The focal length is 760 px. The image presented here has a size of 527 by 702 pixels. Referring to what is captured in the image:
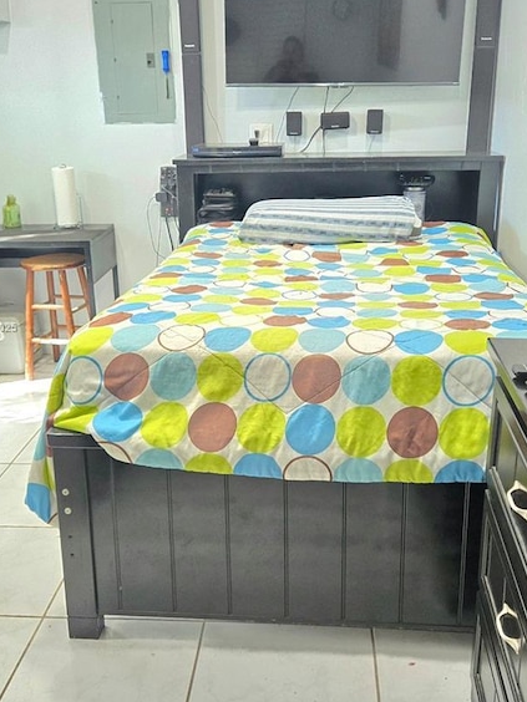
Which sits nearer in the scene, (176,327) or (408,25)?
(176,327)

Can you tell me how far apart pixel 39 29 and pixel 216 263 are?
1.82m

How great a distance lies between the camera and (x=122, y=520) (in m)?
1.83

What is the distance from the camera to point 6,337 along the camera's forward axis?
12.1 feet

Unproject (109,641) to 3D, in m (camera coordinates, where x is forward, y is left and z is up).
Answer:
(1.93, 0.39, -0.73)

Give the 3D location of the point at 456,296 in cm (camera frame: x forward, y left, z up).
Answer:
(206, -52, 15)

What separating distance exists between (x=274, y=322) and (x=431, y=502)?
55 cm

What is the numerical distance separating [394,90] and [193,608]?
2561 millimetres

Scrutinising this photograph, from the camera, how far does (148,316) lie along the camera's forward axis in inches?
74.5

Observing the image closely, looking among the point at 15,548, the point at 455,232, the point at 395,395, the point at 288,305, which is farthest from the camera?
the point at 455,232

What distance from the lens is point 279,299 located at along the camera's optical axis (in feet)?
6.76

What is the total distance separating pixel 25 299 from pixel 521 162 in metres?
2.45

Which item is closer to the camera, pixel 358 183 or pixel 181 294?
pixel 181 294

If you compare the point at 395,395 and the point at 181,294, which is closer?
the point at 395,395

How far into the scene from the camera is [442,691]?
5.77 feet

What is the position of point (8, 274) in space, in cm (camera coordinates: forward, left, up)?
(394, 134, 40)

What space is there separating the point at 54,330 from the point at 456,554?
2.44 meters

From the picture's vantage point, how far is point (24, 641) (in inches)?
76.6

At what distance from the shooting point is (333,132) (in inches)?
140

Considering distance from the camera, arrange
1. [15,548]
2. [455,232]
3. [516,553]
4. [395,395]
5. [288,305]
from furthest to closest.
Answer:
[455,232] → [15,548] → [288,305] → [395,395] → [516,553]

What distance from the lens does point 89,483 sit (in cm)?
180

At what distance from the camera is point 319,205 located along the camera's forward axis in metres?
2.97

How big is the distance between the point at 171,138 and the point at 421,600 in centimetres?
258
